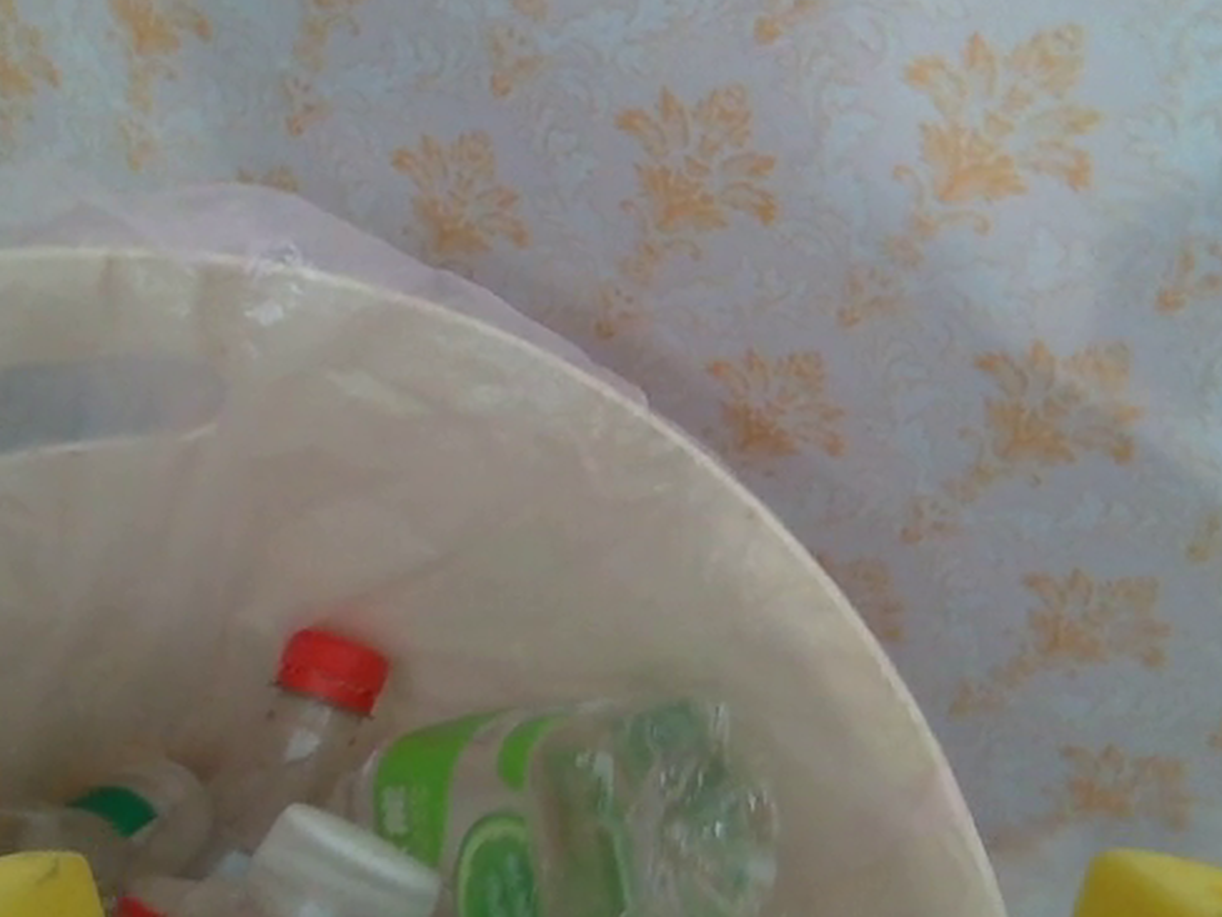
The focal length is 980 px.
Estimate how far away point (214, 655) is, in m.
0.28
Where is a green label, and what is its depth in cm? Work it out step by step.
Pixel: (499, 898)
Endpoints: (456, 904), (537, 888)
Apparent size = √((537 − 456)² + (904 − 888)²) = 83 px
Real size ≈ 1.9 cm
Distance = focal length × real size ÷ apparent size = 980 × 1.9 ÷ 83 = 22.4 cm
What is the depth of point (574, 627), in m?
0.25
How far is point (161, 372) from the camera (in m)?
0.20
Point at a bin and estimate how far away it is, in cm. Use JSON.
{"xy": [76, 467], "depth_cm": 21.1}
